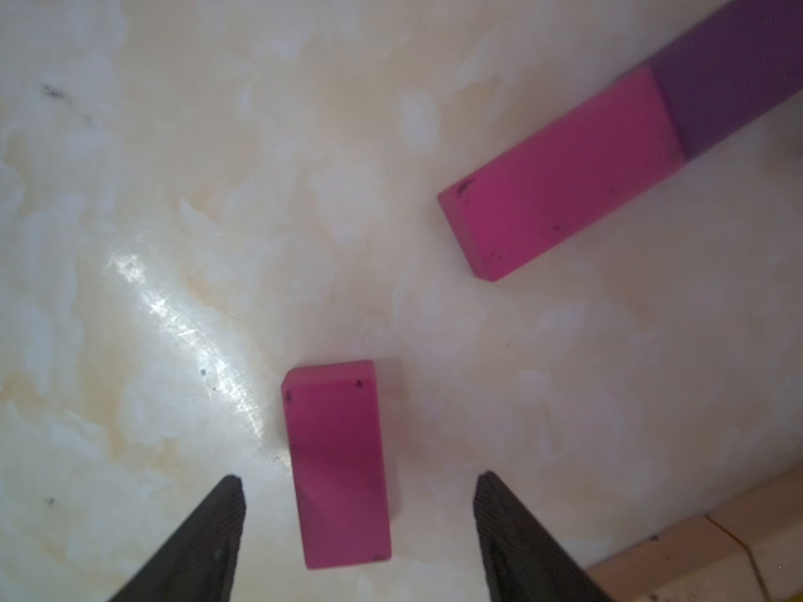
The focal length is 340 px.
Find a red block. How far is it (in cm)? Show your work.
Pixel: (328, 394)
Edges: (292, 470), (382, 460)
Size in pixels = sqrt((382 - 292)^2 + (470 - 460)^2) = 91 px
Physical size: about 2.8 cm
Depth = focal length * physical size / size in pixels = 340 * 2.8 / 91 = 10.5 cm
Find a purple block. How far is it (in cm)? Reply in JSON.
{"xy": [750, 71], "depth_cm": 9.0}
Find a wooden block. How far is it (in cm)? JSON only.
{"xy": [690, 565], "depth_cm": 11.4}
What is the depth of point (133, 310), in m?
0.112
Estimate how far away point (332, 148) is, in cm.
10.5
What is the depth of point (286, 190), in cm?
10.7
